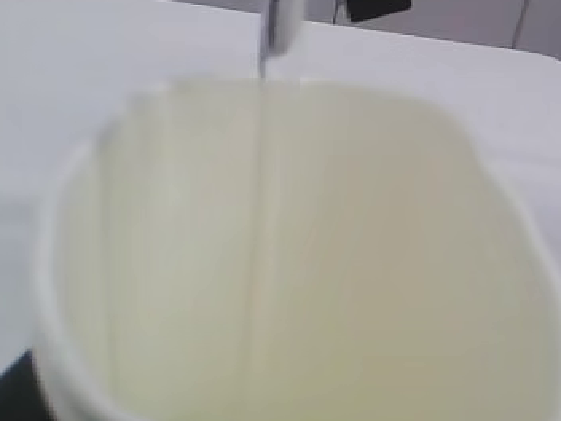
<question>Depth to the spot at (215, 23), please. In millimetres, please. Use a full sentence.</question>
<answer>The spot at (215, 23) sits 493 millimetres from the camera.</answer>
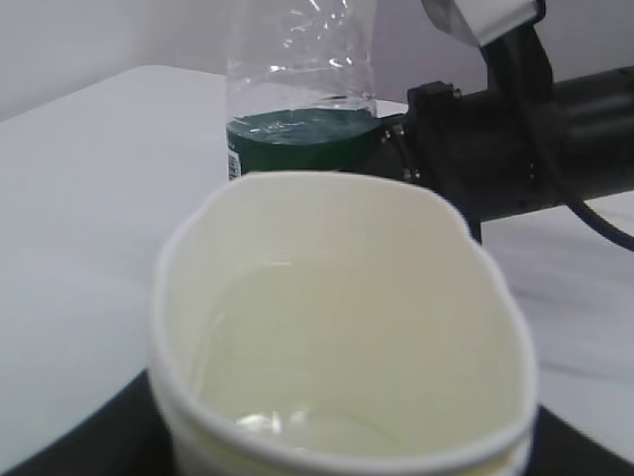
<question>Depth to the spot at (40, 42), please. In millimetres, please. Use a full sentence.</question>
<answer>The spot at (40, 42) sits 487 millimetres from the camera.</answer>
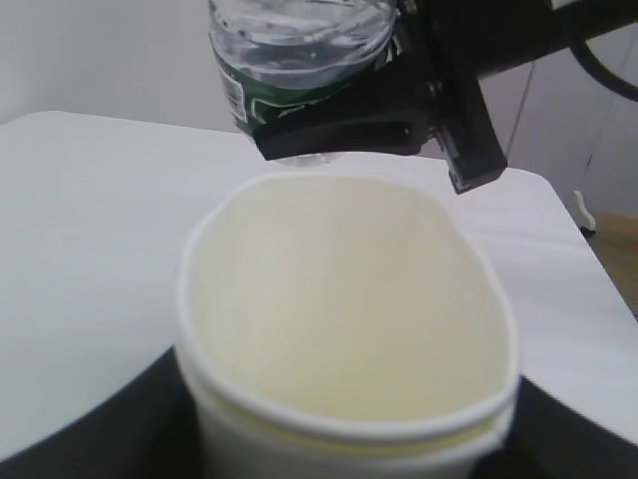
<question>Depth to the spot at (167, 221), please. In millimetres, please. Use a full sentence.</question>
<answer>The spot at (167, 221) sits 375 millimetres from the camera.</answer>
